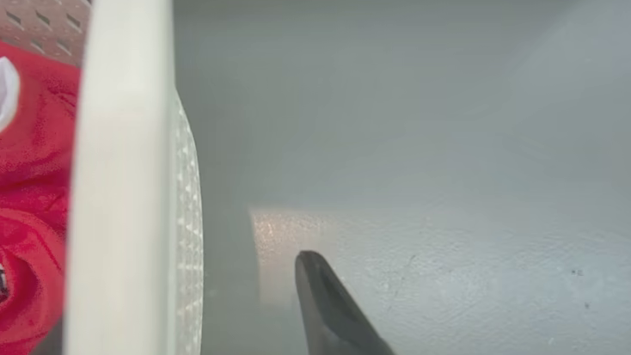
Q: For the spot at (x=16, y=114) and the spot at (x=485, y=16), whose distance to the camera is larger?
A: the spot at (x=485, y=16)
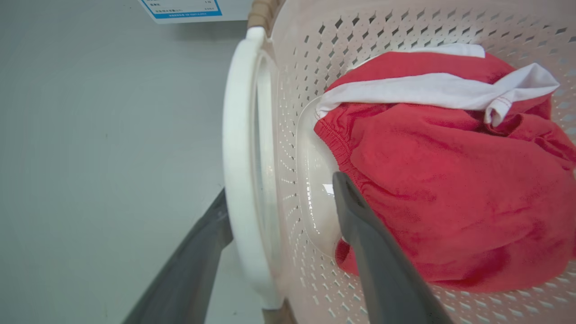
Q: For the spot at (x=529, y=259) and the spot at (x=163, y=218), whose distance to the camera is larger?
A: the spot at (x=163, y=218)
